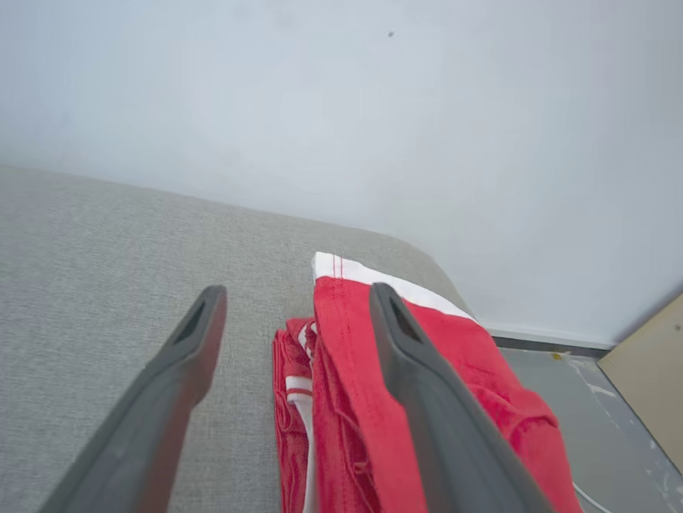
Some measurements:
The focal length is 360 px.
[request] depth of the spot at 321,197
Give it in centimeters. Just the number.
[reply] 58.0
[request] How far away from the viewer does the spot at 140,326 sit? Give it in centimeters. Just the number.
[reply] 22.7
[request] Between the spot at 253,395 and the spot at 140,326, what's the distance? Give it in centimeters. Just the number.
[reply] 9.0
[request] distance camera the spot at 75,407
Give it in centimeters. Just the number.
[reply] 17.4
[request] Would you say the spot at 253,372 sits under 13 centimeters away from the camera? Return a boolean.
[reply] false
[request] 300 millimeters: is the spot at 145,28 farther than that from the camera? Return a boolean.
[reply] true
